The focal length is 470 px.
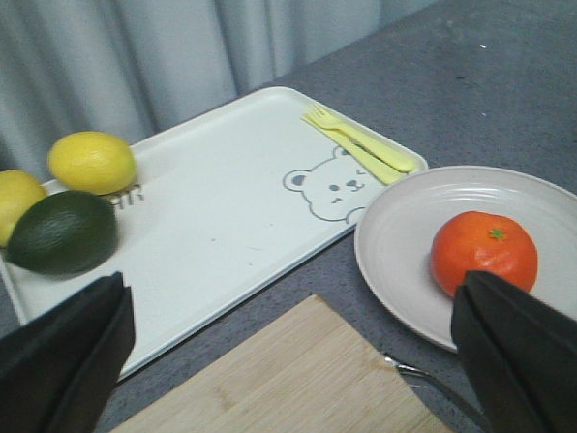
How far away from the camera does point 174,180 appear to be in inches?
19.80

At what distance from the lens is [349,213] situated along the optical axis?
0.439 m

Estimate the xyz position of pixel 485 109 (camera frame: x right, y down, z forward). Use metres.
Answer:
(0.231, -0.125, 0.554)

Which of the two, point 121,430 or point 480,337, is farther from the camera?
point 121,430

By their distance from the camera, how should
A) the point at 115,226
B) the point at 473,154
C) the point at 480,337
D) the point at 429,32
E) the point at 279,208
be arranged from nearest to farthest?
the point at 480,337 < the point at 115,226 < the point at 279,208 < the point at 473,154 < the point at 429,32

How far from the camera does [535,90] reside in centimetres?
57.5

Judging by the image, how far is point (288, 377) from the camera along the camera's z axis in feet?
1.020

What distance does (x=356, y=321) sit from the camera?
0.358m

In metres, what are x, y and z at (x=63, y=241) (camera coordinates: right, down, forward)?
(-0.177, 0.020, 0.380)

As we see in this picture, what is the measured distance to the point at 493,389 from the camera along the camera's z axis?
0.088m

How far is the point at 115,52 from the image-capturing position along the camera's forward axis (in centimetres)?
52.3

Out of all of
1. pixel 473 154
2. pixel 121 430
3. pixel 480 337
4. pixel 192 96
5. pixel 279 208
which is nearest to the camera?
pixel 480 337

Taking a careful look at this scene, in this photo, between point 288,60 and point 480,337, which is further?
point 288,60

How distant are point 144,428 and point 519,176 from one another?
1.162 feet

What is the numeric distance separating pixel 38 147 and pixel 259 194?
0.260 m

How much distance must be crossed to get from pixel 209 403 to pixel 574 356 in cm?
26.9

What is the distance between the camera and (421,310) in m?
0.353

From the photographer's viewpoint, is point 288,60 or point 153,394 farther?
point 288,60

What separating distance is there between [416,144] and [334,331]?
0.873 ft

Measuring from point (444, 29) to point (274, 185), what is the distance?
0.449 m

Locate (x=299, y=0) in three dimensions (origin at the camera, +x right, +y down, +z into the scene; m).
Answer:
(0.016, -0.304, 0.657)

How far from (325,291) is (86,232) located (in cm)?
19.8

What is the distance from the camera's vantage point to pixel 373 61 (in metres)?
0.678
